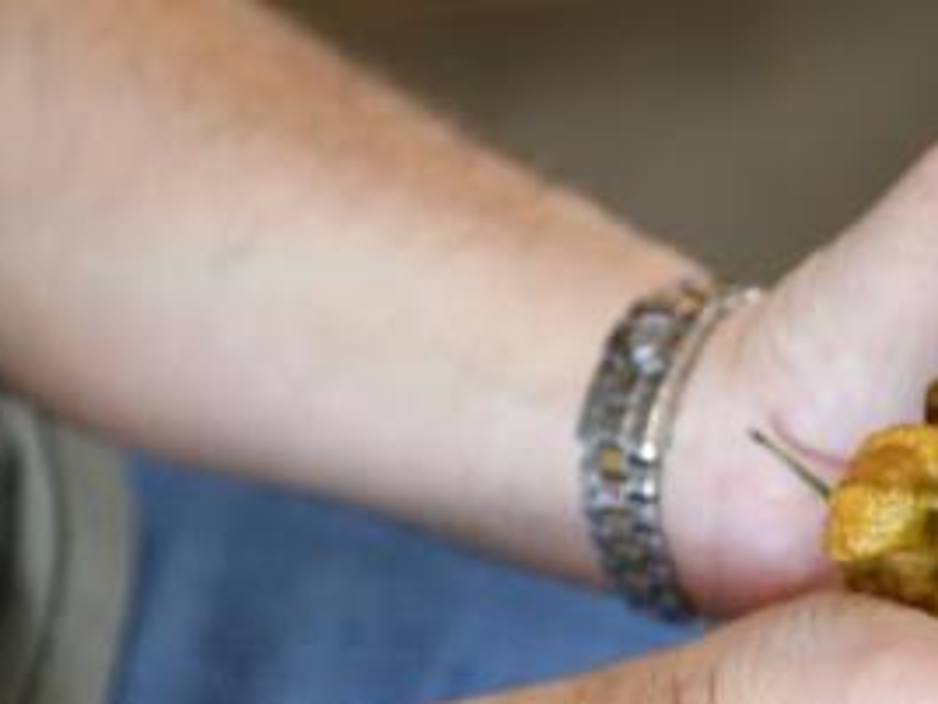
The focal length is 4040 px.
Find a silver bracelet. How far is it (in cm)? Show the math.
Location: (642, 436)
Edges: (617, 590), (670, 288)
Size in the image = √((670 − 617)² + (590 − 288)²) = 307 px
True size ≈ 6.4 cm
Depth = focal length × true size ÷ size in the image = 4040 × 6.4 ÷ 307 = 84.2 cm
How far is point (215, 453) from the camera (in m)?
0.866
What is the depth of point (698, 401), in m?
0.834
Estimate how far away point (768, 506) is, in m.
0.829
